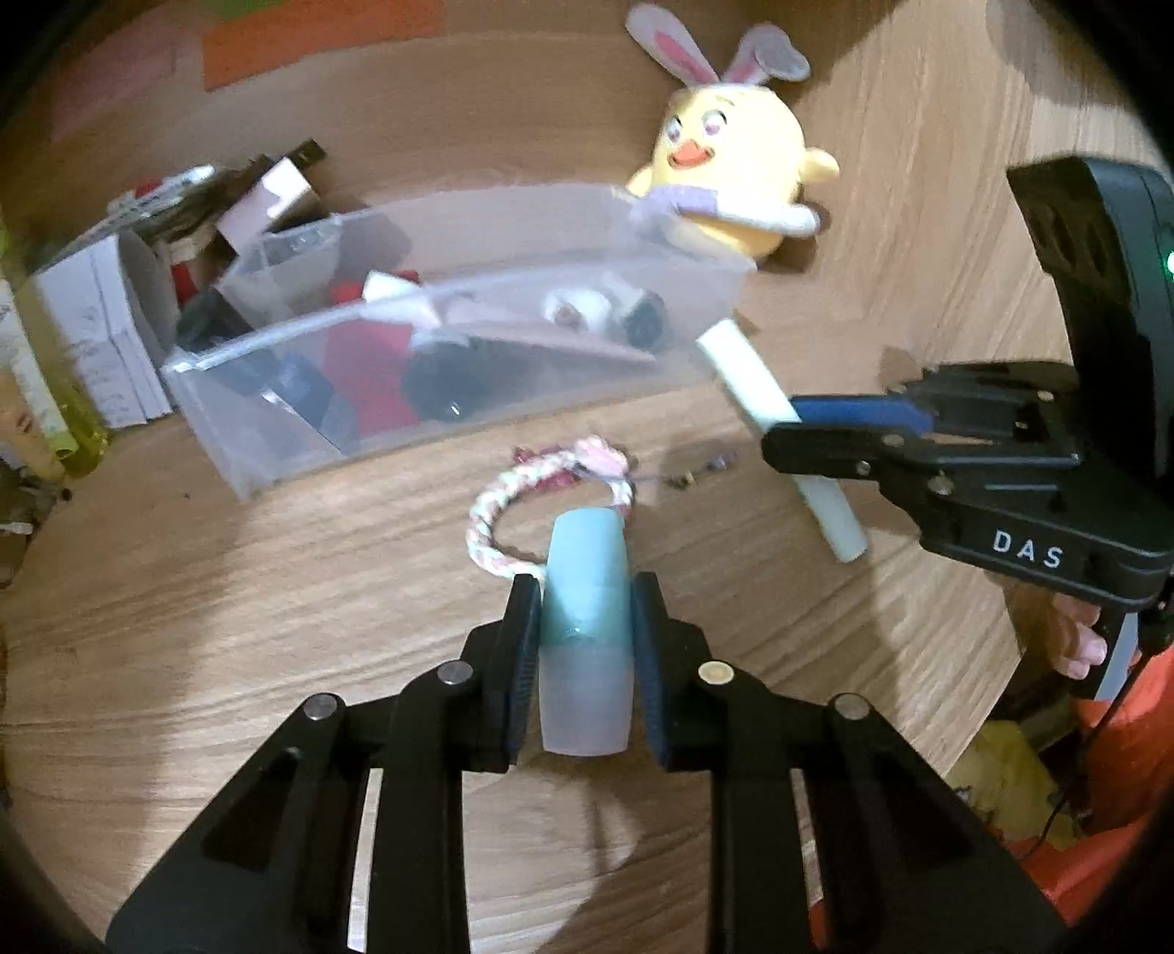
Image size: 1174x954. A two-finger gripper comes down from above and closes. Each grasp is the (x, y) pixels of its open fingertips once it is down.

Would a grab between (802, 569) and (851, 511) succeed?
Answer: Yes

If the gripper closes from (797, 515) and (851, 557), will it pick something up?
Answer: No

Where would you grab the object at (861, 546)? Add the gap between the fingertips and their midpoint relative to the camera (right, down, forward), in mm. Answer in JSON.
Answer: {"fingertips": [[770, 497], [885, 569]], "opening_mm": 61, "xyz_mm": [101, 24, 167]}

